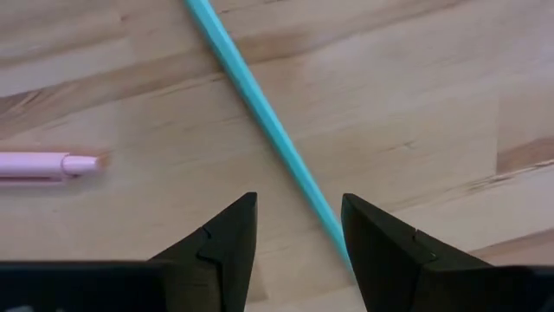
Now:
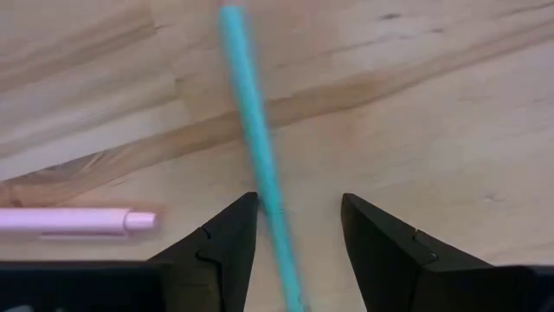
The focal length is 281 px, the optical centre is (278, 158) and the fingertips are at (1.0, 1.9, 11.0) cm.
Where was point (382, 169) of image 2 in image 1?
[314, 117]
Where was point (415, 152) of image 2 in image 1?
[343, 102]
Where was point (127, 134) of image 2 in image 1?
[67, 72]
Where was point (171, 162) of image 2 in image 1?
[116, 103]
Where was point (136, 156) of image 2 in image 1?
[76, 96]
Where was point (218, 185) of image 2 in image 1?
[164, 129]
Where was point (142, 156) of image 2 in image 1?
[83, 96]
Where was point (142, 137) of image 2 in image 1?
[84, 75]
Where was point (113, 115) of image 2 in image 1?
[52, 51]
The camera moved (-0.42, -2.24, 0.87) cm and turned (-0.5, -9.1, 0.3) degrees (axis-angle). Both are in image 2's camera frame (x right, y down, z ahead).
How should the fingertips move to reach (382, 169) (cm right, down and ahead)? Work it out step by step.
In image 1: (314, 117)
Lens distortion: small
Corrected for the turn = (314, 117) rotated by (0.5, 9.1, -0.3) degrees = (361, 113)
Disparity in y = 113 - 169 = -56 px
Pixels from centre = 113 - 158 = -45 px
Depth = (focal length * move down - pixels from centre * move ahead) / disparity = (281 * (-2.24) - (-45) * 0.87) / (-56) = (-629.44 - (-39.15)) / (-56) = -590.29 / (-56) = 10.5 cm
Right of the camera = (x - centre x) * depth / focal length = (382 - 278) * 10.5 / 281 = 3.9 cm
Down from the camera = (y - centre y) * depth / focal length = (169 - 158) * 10.5 / 281 = 0.4 cm
Offset = (right, down, depth) - fingertips = (3.9, 0.4, 10.5) - (1.0, 1.9, 11.0) = (2.9, -1.5, -0.5) cm
Between the fingers? maybe
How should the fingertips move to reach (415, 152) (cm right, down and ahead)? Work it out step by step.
In image 1: (343, 102)
Lens distortion: small
Corrected for the turn = (343, 102) rotated by (0.5, 9.1, -0.3) degrees = (392, 96)
Disparity in y = 96 - 152 = -56 px
Pixels from centre = 96 - 158 = -62 px
Depth = (focal length * move down - pixels from centre * move ahead) / disparity = (281 * (-2.24) - (-62) * 0.87) / (-56) = (-629.44 - (-53.94)) / (-56) = -575.5 / (-56) = 10.3 cm
Right of the camera = (x - centre x) * depth / focal length = (415 - 278) * 10.3 / 281 = 5.0 cm
Down from the camera = (y - centre y) * depth / focal length = (152 - 158) * 10.3 / 281 = -0.2 cm
Offset = (right, down, depth) - fingertips = (5.0, -0.2, 10.3) - (1.0, 1.9, 11.0) = (4.0, -2.1, -0.7) cm
Between the fingers? no
